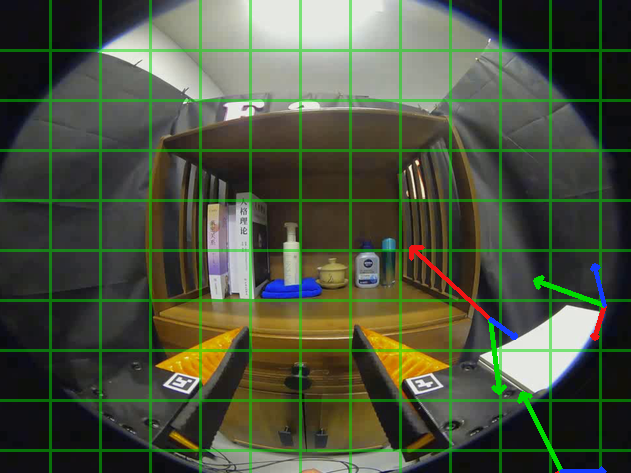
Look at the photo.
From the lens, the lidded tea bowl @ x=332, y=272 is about 0.52 metres away.
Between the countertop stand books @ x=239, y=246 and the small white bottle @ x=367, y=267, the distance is 0.31 metres.
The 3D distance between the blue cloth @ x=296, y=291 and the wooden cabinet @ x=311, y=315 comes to 0.13 metres.
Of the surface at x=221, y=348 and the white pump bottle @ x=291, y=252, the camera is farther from the white pump bottle @ x=291, y=252.
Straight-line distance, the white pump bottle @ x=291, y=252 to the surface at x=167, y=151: 0.39 metres.
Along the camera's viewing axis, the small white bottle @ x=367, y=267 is 0.53 metres out.
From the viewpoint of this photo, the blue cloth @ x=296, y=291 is 0.46 metres away.
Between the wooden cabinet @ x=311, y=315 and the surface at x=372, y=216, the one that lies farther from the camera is the surface at x=372, y=216.
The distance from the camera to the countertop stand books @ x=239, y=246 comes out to 0.44 metres.
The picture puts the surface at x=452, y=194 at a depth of 1.06 metres.
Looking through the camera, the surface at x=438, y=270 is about 0.40 metres away.
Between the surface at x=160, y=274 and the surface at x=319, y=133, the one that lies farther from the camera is the surface at x=319, y=133.
